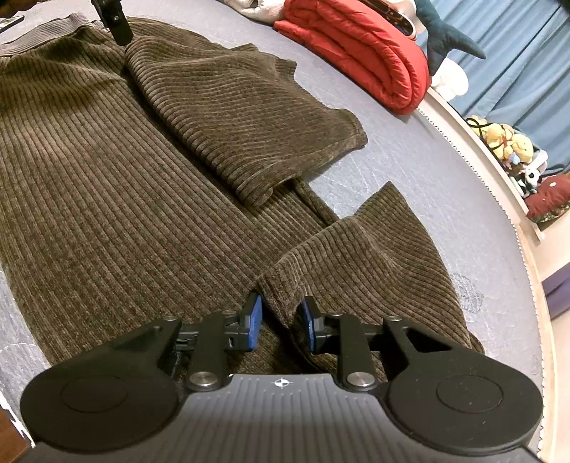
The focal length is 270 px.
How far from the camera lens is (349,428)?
0.137 feet

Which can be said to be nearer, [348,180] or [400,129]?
[348,180]

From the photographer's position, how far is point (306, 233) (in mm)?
228

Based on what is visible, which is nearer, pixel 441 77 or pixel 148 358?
pixel 148 358

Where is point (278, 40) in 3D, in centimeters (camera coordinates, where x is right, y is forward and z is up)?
(-1.2, 69.2, 66.0)

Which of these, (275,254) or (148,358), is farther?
(275,254)

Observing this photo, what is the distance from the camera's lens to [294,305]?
154 mm

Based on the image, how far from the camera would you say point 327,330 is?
0.319 feet

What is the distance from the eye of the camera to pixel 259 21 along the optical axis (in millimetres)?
782

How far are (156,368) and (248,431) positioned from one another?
3.1 cm

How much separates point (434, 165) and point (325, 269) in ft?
2.258

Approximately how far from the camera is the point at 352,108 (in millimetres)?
565

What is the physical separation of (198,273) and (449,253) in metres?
0.411

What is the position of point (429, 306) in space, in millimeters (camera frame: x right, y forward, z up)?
(111, 176, -49)

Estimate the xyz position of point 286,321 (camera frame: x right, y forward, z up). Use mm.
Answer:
(3, 152, -46)

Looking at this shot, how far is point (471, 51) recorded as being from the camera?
1.877 feet

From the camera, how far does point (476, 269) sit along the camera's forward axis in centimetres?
43.6

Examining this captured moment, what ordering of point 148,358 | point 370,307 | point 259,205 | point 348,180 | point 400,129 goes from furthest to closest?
point 400,129 > point 348,180 > point 259,205 > point 370,307 > point 148,358

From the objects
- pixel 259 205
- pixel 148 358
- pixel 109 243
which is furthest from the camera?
pixel 259 205

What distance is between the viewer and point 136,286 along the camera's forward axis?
139mm

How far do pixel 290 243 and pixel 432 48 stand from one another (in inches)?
40.42

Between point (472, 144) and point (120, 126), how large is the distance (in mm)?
1473

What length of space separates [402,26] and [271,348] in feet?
3.506
